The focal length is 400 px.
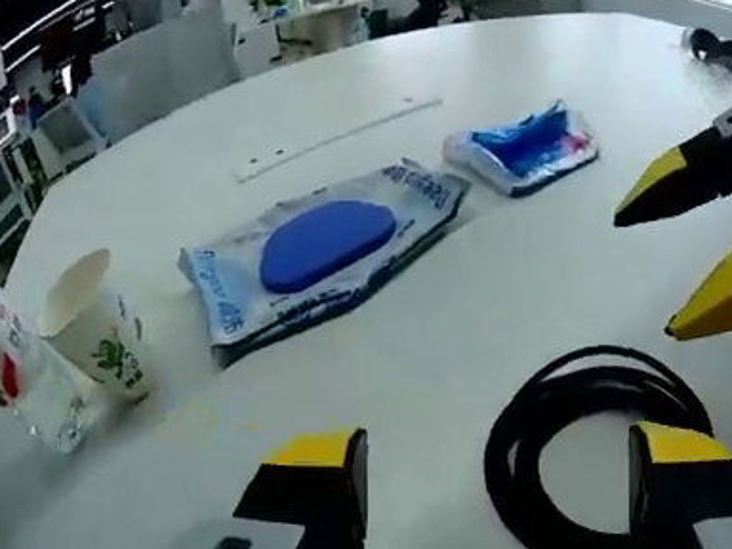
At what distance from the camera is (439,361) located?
0.215 metres

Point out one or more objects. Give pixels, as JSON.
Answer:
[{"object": "coiled black cable", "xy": [589, 450]}]

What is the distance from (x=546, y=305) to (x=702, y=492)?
6.97 inches

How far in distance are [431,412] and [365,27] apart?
8.603 ft

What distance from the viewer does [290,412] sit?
0.213m

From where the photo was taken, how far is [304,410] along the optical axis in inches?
8.33

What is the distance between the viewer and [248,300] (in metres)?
0.275

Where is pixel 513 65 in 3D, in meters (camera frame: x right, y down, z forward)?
(0.244, -0.377, 0.618)

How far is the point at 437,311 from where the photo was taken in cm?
24.1

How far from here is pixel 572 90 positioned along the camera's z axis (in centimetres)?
49.4

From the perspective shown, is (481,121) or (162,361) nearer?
(162,361)

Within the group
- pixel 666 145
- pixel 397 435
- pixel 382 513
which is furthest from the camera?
pixel 666 145

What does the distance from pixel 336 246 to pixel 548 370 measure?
16.9 centimetres

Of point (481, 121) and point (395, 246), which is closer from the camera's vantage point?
point (395, 246)

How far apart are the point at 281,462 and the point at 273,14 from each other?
3509 millimetres

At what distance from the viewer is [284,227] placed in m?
0.321

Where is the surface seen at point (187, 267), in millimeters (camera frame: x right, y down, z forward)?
(-139, -4, 290)

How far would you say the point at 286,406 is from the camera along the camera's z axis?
0.216 metres
